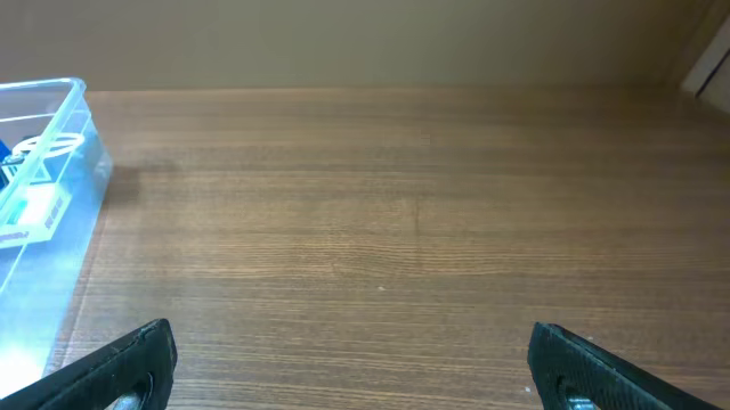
required lateral move for the container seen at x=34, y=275 = Left.
the container forward distance from tips along the tool axis = 16.0 cm.
